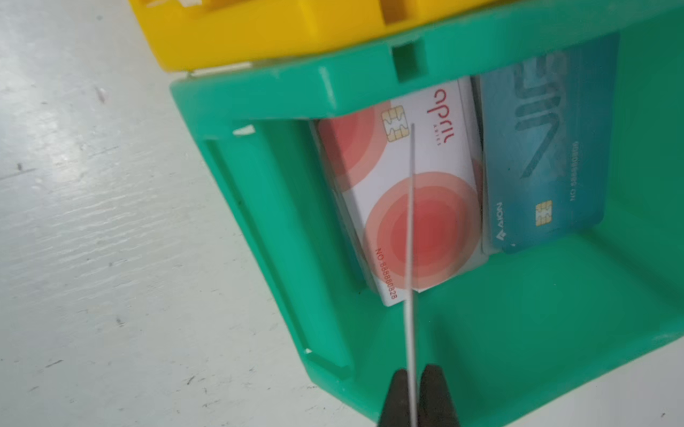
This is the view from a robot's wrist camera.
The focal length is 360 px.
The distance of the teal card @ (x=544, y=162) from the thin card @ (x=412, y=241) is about 6.5 centimeters.
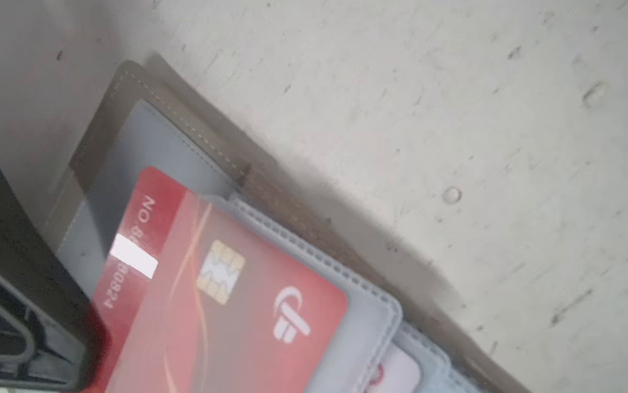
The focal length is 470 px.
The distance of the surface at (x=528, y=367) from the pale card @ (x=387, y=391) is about 2.5 centimeters.
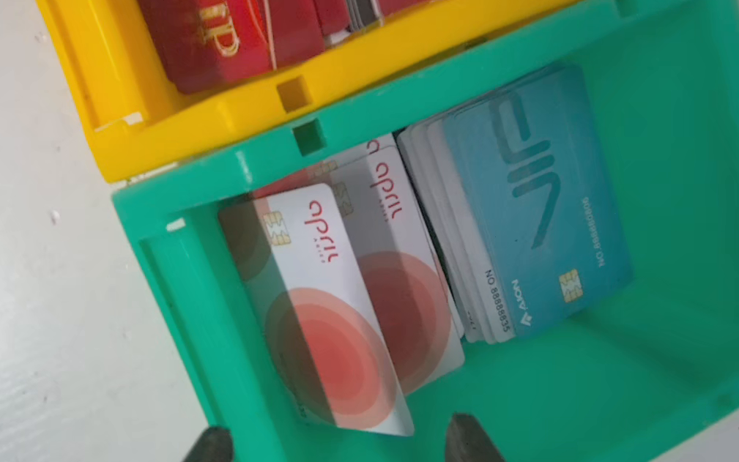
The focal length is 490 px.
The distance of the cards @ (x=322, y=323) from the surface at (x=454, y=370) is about 5.9 centimeters.
